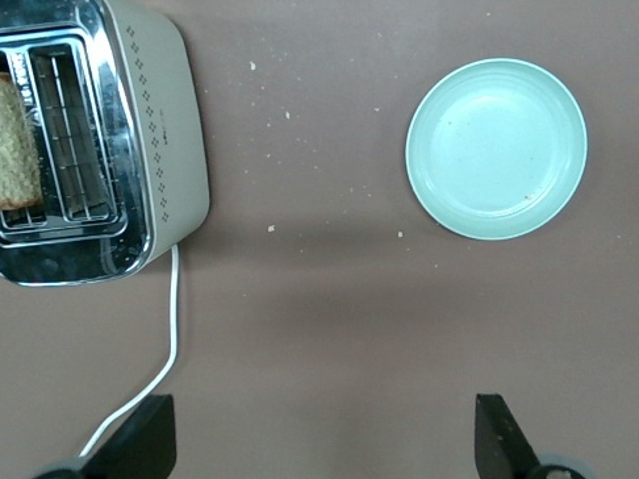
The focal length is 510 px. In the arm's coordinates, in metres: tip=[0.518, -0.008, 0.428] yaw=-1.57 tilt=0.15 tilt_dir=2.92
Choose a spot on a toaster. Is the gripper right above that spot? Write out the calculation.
Toaster: pixel (96, 62)
Where the gripper would land: (361, 180)
Offset right in the picture ≈ -0.196 m
Offset up in the picture ≈ 0.125 m
Picture right, in the arm's axes = (cos(yaw), sin(yaw)) = (cos(-1.57), sin(-1.57)) = (0.001, -1.000)
Picture up, in the arm's axes = (-sin(yaw), cos(yaw)) = (1.000, 0.001)
Move = offset right · picture right + offset up · picture up = -0.196 · (0.001, -1.000) + 0.125 · (1.000, 0.001) = (0.125, 0.196) m
Target = tip + move = (0.518, -0.008) + (0.125, 0.196) = (0.643, 0.188) m
Length of the move = √(0.125² + 0.196²) = 0.232 m
Lined up (within 0.02 m)? 0.232 ≥ 0.02, so no
